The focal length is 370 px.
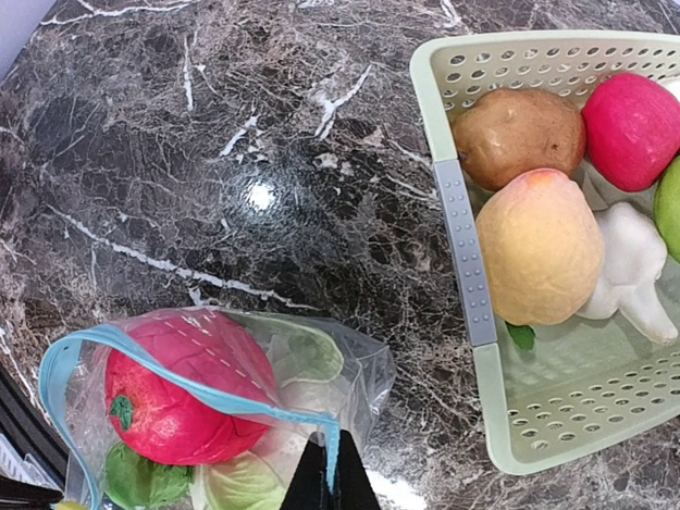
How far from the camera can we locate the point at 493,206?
0.18 meters

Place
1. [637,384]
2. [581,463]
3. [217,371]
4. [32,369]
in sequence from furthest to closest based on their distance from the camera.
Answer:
[32,369]
[581,463]
[637,384]
[217,371]

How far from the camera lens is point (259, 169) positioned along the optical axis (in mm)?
252

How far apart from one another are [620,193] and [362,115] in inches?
7.69

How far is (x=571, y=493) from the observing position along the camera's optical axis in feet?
0.65

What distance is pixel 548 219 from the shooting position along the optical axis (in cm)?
15.2

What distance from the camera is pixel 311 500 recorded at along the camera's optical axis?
0.201ft

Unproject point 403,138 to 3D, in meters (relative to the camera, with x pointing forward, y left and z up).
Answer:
(0.242, -0.043, 0.079)

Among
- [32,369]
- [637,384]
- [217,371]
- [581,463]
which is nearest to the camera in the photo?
[217,371]

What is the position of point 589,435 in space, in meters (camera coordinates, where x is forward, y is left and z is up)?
(0.137, -0.120, -0.086)

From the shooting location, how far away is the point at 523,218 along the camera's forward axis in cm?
15.7

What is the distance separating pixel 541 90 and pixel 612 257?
10.7 cm

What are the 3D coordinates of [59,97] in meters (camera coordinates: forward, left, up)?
(0.295, 0.299, 0.170)

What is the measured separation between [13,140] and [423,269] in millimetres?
457

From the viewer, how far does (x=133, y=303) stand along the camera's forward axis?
253 millimetres

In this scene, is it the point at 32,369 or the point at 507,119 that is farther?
the point at 32,369

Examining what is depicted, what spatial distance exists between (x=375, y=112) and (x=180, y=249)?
0.17 metres

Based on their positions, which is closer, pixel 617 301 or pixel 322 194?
pixel 617 301

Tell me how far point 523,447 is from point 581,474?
0.12 m

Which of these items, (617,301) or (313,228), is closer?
(617,301)

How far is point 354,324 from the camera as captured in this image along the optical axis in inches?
9.12

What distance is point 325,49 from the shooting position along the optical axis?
0.26 m

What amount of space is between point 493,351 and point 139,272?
245mm
